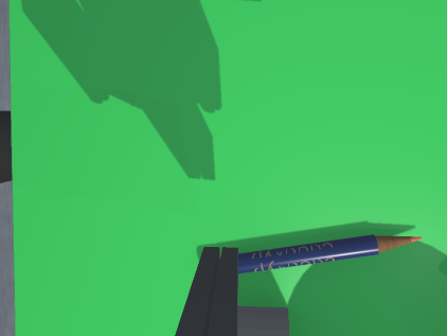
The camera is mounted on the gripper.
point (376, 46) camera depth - 12.3 cm
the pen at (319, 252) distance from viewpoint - 13.1 cm
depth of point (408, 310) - 13.7 cm
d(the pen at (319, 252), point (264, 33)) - 9.2 cm
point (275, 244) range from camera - 14.2 cm
